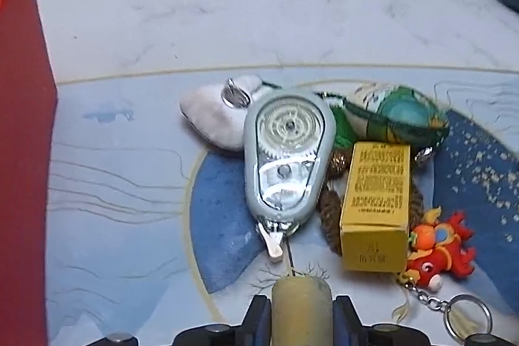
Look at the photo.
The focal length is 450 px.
Question: To centre the small yellow carton at pixel (380, 175), which direction would be productive to pan, left or right?
Answer: right

Question: To set a sponge in the opposite half of the image from the small yellow carton at pixel (380, 175), should the robot put it in the right or left half?
Answer: left

